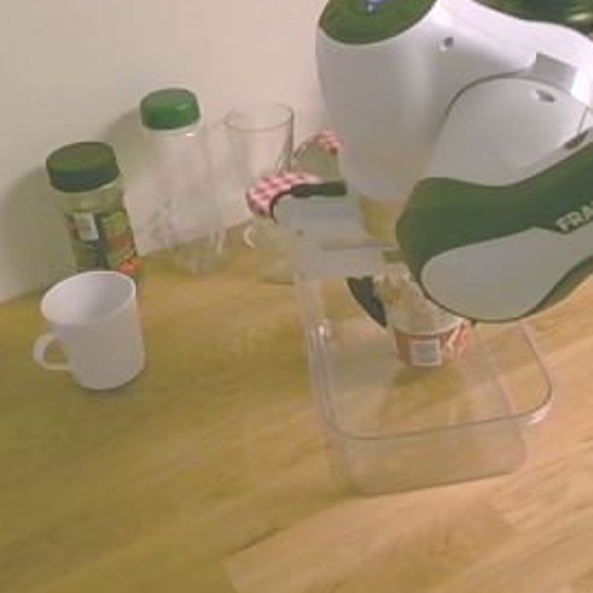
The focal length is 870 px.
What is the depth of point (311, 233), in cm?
64.2
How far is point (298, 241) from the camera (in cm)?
65.2
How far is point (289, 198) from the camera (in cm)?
62.9
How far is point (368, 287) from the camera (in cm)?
71.5
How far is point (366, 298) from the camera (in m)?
0.730
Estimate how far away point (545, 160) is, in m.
0.410
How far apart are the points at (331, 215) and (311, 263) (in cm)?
6.0
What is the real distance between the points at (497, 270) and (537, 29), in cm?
14.8
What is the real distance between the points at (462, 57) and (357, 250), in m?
0.213
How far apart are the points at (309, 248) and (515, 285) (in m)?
0.247
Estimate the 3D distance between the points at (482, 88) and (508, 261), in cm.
11.1
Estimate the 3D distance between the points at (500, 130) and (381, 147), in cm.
8.8
